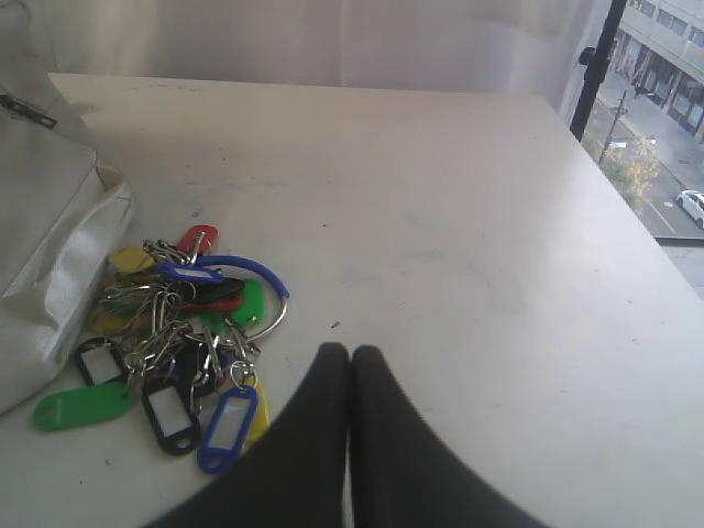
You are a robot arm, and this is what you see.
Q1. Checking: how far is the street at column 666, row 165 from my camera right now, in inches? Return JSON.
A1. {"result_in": 82.3}

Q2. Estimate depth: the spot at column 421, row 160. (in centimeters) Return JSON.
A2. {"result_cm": 55.0}

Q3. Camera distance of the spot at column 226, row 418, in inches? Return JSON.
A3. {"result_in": 11.4}

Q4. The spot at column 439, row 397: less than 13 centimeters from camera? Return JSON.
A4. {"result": false}

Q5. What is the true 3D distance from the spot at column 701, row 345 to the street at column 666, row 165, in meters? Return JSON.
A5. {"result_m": 2.023}

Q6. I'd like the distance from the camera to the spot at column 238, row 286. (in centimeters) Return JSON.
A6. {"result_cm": 35.7}

